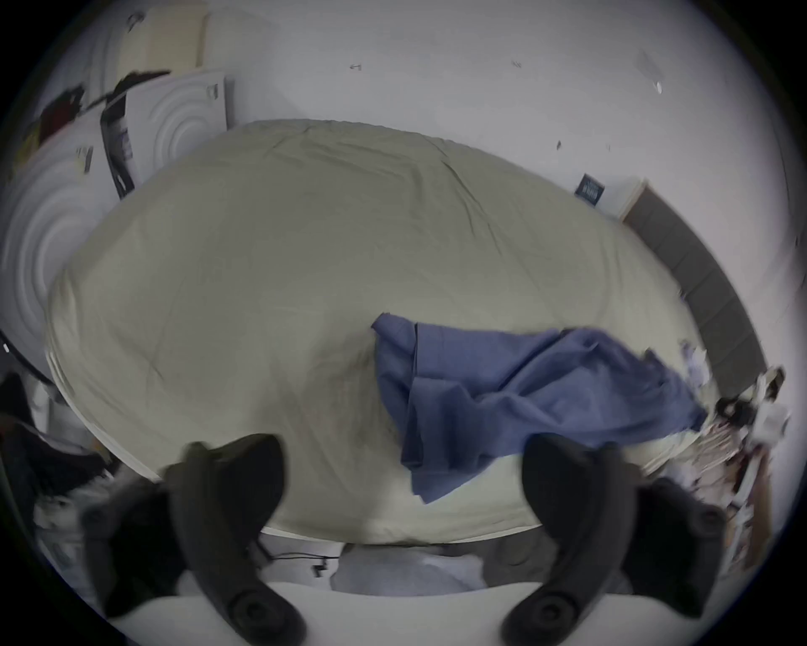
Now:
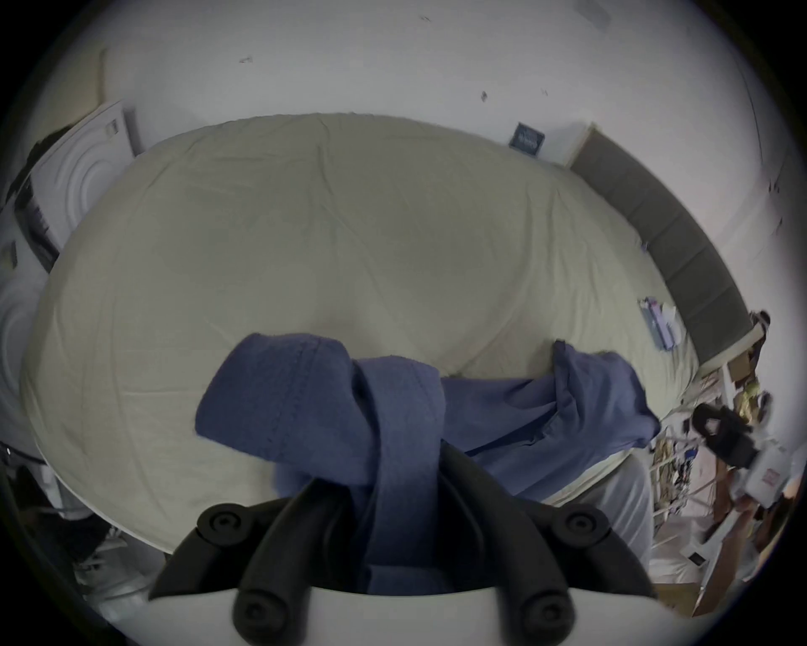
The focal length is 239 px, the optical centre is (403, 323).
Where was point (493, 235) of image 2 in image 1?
[590, 265]
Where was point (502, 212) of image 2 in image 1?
[590, 250]
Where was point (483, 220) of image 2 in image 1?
[583, 253]
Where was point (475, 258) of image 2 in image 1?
[585, 277]
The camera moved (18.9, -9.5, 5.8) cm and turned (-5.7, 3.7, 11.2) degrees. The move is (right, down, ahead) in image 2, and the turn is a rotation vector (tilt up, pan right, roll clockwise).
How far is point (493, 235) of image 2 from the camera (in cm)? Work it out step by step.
Match in image 1: (590, 265)
Lens distortion: too large to triangulate
Depth by eye ~ 33.5 cm
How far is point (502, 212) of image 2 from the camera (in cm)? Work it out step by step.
Match in image 1: (590, 250)
Lens distortion: too large to triangulate
Depth by eye ~ 37.7 cm
